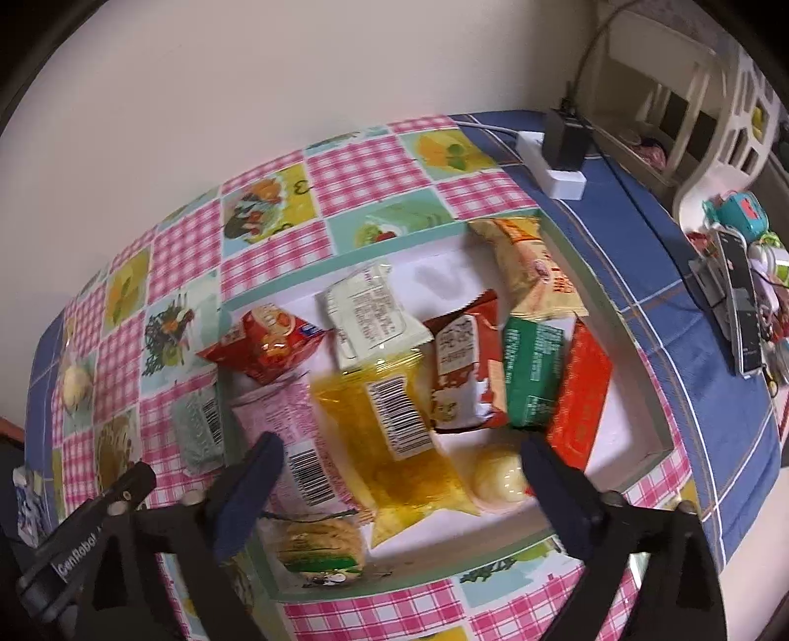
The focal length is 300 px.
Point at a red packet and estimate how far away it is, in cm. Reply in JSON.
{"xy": [469, 399], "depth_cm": 15.7}
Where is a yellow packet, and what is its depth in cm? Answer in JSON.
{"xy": [543, 292], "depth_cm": 18.6}
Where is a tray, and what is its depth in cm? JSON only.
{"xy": [445, 266], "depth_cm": 24.3}
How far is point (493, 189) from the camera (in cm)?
28.5
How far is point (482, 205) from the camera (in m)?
0.28
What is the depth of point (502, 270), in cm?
22.2
